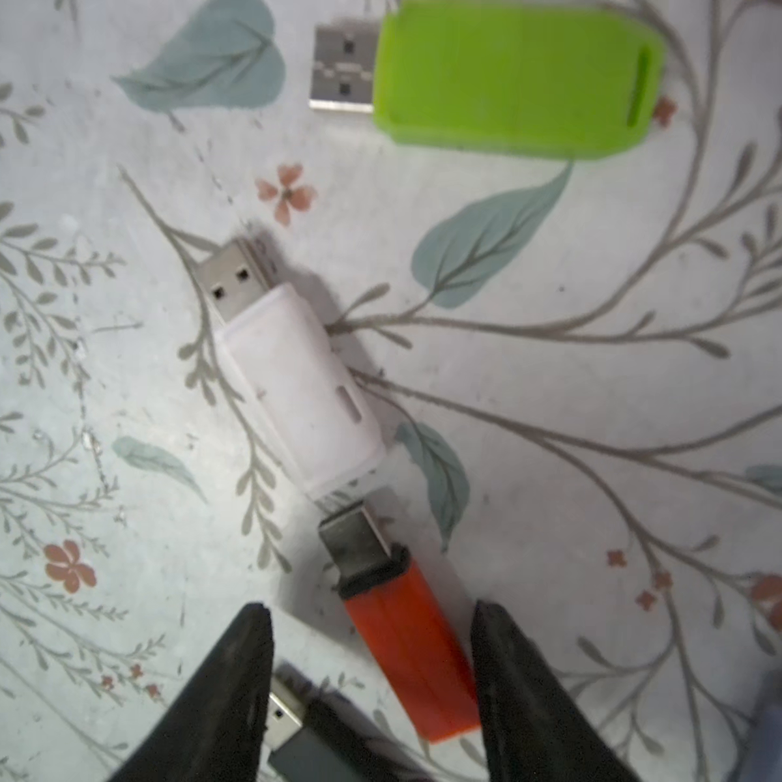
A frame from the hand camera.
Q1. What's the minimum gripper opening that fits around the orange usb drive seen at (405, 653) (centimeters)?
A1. Around 1.8 cm

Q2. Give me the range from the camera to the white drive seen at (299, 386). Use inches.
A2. Around 3.3 in

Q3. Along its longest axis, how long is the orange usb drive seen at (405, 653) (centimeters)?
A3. Around 5.4 cm

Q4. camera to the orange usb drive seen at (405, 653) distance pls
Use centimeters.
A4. Around 9.3 cm

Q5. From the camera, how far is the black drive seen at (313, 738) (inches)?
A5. Around 4.1 in

